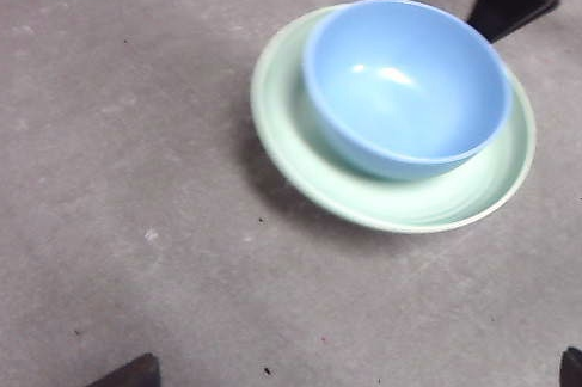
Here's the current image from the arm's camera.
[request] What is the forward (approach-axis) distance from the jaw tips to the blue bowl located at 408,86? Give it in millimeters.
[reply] 356 millimeters
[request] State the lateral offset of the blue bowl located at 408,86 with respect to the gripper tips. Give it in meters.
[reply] Right 0.036 meters
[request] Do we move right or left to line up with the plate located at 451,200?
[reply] Right
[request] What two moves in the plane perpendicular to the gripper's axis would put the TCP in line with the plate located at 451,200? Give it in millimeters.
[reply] Right 66 millimeters; down 47 millimeters
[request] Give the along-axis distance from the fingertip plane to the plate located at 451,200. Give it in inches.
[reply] 11.3 inches
